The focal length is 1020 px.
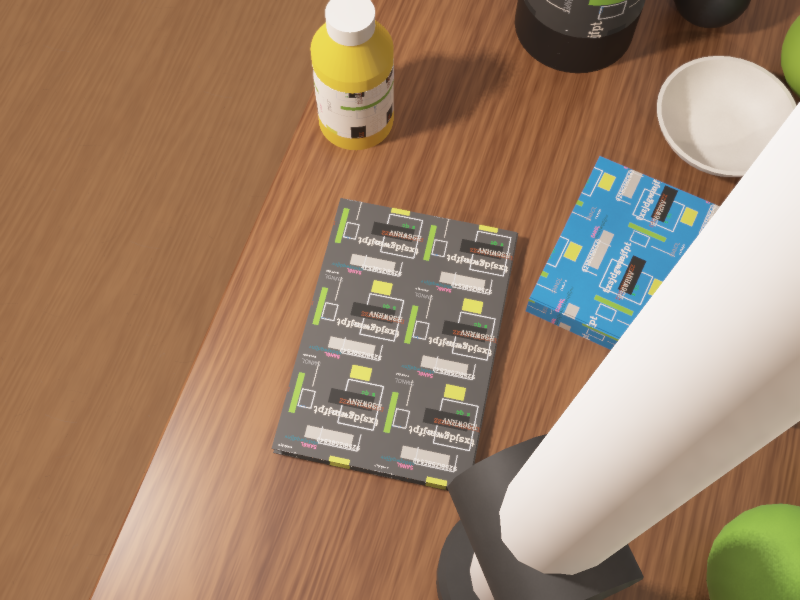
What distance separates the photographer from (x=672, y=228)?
25.97 inches

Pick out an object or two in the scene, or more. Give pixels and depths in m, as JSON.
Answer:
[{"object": "book", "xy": [398, 345], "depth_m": 0.636}, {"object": "bowl", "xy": [722, 113], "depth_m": 0.716}]

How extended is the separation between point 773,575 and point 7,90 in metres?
1.695

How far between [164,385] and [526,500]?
1314mm

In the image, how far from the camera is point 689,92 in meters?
0.714

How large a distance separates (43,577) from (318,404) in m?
1.064

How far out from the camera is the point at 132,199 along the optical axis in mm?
1764

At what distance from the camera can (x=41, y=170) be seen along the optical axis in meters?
1.786

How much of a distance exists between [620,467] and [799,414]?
6.6 centimetres

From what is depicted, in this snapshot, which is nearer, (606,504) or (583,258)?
(606,504)

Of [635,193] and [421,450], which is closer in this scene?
[421,450]

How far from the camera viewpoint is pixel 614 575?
0.417 metres

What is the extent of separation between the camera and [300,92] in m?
1.856

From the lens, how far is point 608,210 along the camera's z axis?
2.181 feet

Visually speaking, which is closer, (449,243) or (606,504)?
(606,504)

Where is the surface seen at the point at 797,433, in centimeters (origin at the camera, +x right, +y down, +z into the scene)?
(24.5, 8.2, 62.6)

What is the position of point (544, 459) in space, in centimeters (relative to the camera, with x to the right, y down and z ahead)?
(5.1, 5.6, 35.9)

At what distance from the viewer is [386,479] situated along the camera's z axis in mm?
613
